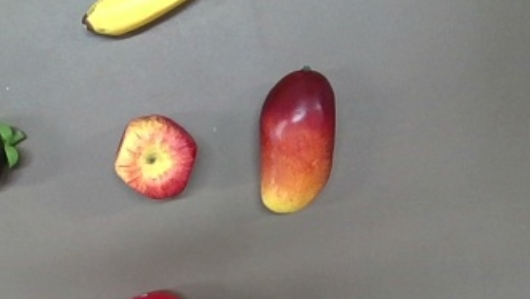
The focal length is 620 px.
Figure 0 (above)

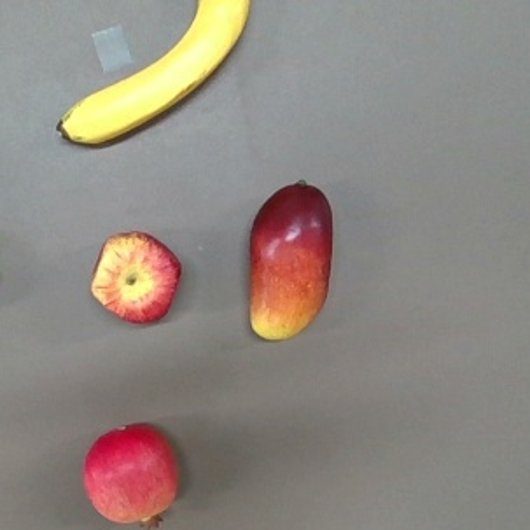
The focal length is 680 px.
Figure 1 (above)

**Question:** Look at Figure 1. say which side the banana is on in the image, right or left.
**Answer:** left

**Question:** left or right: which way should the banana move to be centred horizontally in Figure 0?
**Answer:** right

